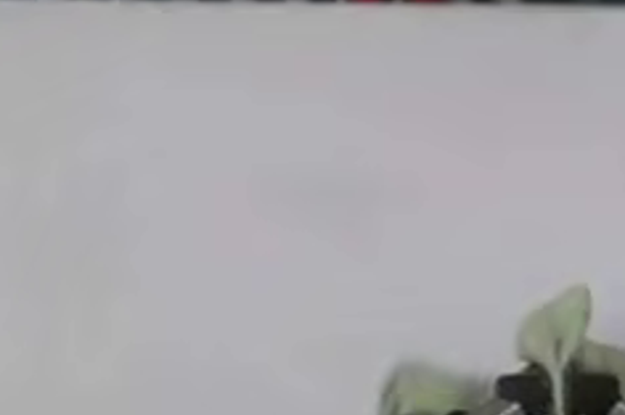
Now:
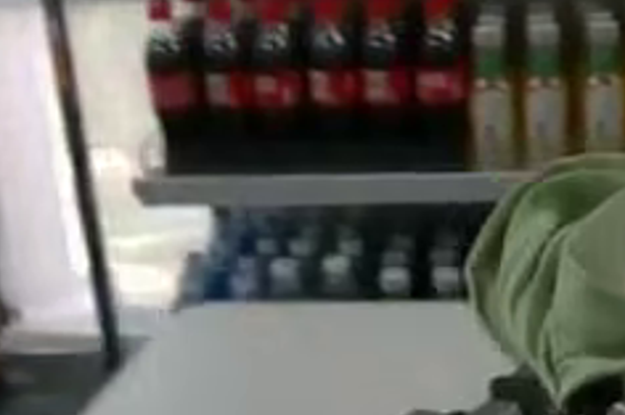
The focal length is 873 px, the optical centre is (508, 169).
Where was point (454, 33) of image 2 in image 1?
out of view
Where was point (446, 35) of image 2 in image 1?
out of view
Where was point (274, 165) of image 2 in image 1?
out of view
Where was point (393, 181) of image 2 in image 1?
out of view
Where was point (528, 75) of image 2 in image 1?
out of view
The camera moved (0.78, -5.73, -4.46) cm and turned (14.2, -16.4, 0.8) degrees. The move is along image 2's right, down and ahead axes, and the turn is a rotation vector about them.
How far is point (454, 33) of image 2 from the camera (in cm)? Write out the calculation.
Same point in image 1: out of view, so can't triangulate
Depth by eye ~ 109.5 cm
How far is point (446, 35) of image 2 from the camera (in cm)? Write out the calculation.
Same point in image 1: out of view, so can't triangulate
Depth by eye ~ 108.4 cm
